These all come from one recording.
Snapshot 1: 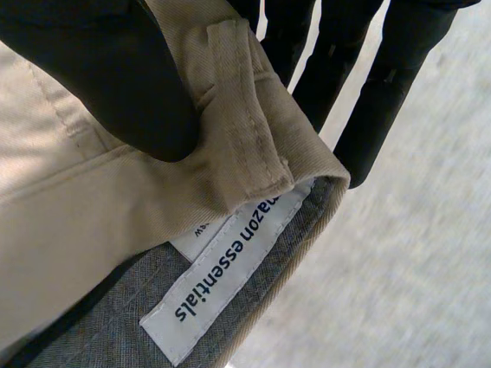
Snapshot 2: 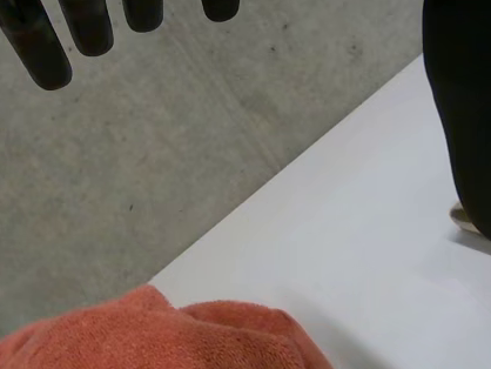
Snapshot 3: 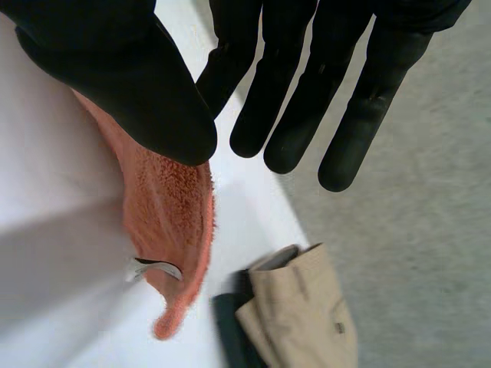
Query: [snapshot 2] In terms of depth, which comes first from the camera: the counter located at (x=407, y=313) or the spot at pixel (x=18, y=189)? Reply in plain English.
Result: Pretty sure it's the counter located at (x=407, y=313).
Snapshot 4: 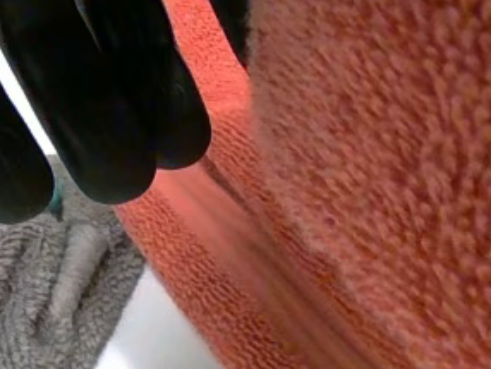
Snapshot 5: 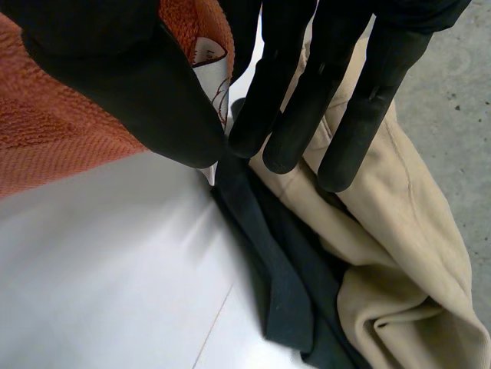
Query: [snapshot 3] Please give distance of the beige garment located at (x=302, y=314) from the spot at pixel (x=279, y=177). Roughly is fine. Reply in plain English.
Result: It comes to 45 cm.
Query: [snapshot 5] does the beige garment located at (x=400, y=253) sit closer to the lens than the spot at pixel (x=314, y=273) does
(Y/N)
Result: Y
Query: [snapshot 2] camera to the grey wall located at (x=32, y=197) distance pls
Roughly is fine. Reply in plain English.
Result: The camera is 61 cm from the grey wall located at (x=32, y=197).
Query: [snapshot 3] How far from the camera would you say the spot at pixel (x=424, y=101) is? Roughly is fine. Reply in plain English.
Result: 60 cm from the camera.
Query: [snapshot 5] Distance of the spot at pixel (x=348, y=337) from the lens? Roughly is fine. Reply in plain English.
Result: Estimated at 20 cm.
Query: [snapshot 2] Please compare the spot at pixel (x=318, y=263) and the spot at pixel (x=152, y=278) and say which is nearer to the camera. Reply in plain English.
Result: The spot at pixel (x=318, y=263) is closer.
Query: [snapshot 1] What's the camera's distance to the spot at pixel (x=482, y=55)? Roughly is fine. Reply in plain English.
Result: Maybe 50 cm.
